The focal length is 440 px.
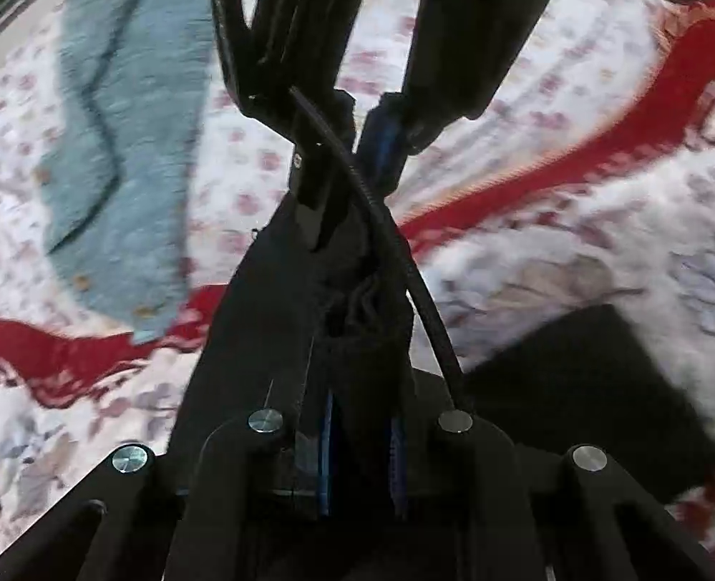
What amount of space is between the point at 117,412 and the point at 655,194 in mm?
562

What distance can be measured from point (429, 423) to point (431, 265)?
30.7 centimetres

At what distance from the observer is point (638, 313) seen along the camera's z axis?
0.241 meters

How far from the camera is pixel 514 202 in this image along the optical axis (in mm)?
429

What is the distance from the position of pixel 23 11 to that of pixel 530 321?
44.28 inches

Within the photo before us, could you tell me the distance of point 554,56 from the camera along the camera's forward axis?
17.89 inches

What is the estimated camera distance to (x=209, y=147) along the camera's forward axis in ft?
1.713

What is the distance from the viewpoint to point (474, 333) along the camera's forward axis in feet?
0.984

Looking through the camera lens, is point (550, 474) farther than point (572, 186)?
No

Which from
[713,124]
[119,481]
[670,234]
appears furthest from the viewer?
[713,124]

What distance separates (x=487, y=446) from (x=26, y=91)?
78.2 cm

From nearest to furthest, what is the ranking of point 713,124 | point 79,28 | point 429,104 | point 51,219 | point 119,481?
point 119,481 < point 429,104 < point 713,124 < point 79,28 < point 51,219

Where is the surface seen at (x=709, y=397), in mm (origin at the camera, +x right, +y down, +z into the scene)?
(189, 66, 178)

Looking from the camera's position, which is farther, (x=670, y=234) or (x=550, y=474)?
(x=670, y=234)

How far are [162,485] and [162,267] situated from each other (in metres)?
0.496

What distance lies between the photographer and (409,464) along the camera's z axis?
0.256 feet

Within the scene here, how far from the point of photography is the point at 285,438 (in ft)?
0.267

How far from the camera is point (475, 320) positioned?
0.309m

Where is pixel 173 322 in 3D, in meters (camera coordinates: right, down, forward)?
(-0.230, 0.044, 0.520)

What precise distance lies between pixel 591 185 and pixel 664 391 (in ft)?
0.868

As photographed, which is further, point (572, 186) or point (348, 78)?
point (348, 78)

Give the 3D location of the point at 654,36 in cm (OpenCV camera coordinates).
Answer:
(41.0, -32.8, 42.3)

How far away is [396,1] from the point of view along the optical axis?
1.570ft
